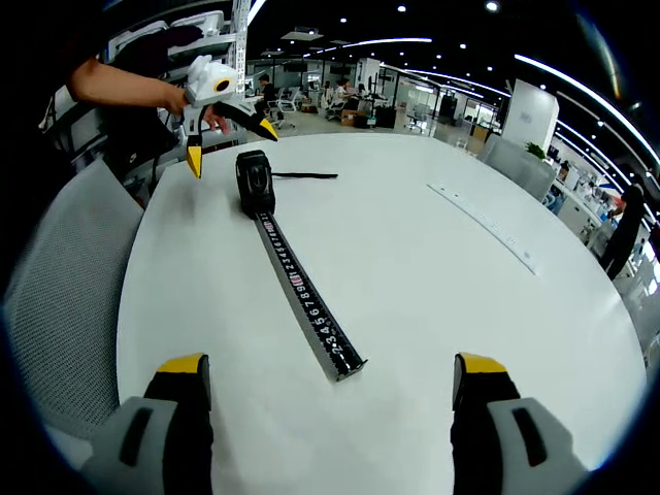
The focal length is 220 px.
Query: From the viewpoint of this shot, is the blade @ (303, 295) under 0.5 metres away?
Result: Yes
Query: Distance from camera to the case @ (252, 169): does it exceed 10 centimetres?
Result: Yes
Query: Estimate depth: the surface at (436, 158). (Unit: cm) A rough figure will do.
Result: 62 centimetres
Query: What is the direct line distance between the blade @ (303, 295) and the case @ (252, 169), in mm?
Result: 179 millimetres
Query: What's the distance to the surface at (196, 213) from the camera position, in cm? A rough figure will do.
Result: 30 centimetres
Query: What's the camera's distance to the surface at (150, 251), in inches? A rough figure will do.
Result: 9 inches
